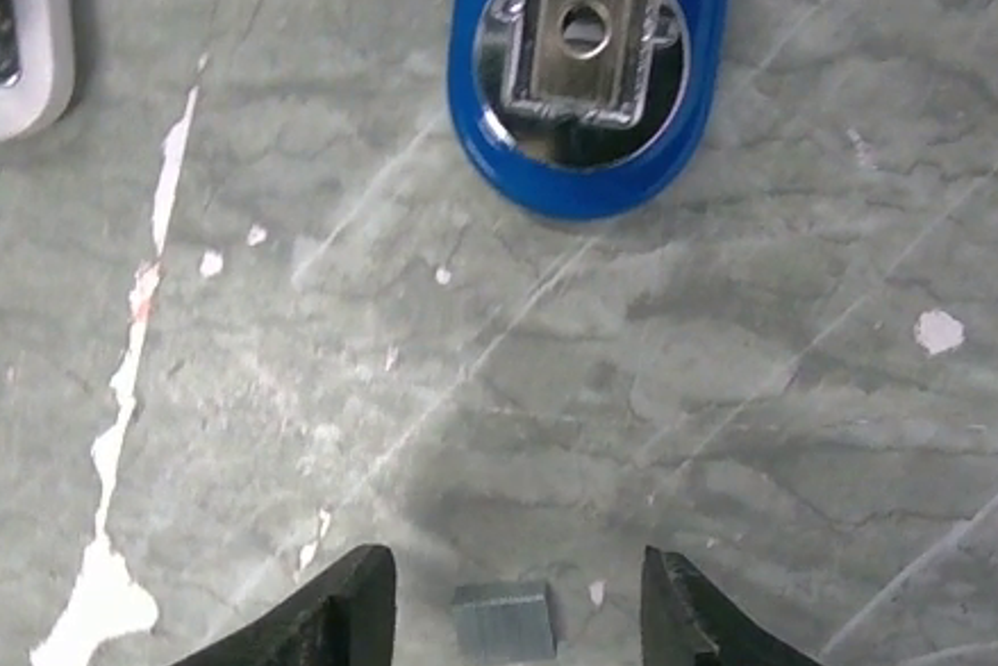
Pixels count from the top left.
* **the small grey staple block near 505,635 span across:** 17 mm
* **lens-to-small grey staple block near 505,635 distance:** 171 mm
